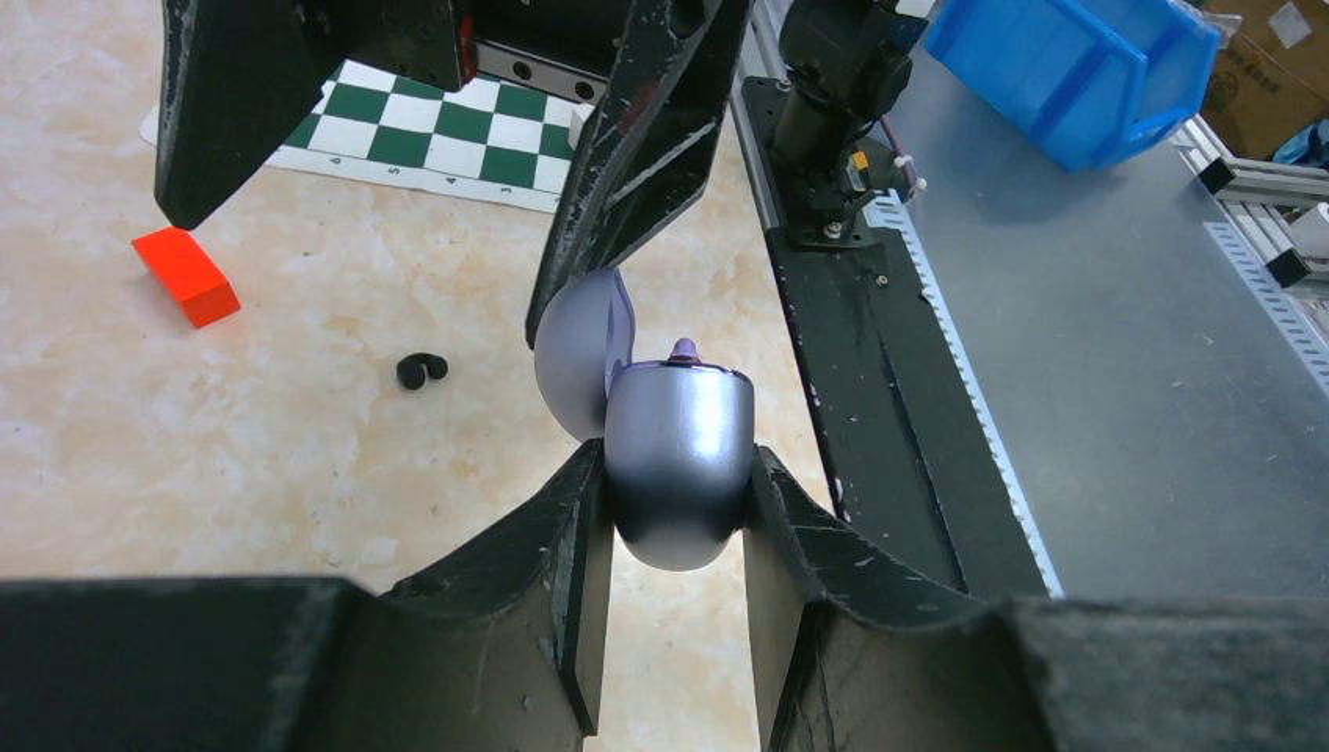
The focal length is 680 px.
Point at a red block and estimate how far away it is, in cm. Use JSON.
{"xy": [177, 262], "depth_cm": 35.2}
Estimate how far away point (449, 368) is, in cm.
38.5
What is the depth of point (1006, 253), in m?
0.558
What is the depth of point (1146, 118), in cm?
66.6
